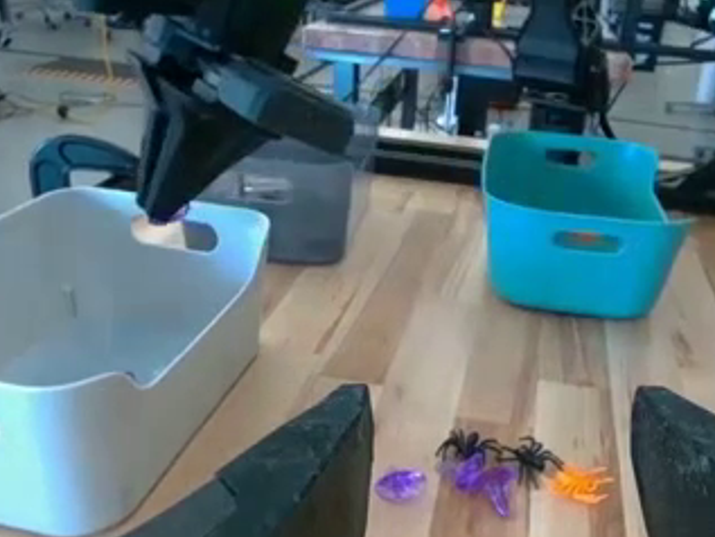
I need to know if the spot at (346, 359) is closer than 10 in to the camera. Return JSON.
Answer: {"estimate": false}
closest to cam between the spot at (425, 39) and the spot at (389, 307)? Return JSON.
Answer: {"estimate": "spot at (389, 307)"}
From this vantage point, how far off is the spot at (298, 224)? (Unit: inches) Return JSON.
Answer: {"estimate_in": 21.4}
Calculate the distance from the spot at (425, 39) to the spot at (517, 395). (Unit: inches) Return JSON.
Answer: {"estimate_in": 57.9}
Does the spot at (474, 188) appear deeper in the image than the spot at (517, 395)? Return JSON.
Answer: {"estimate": true}
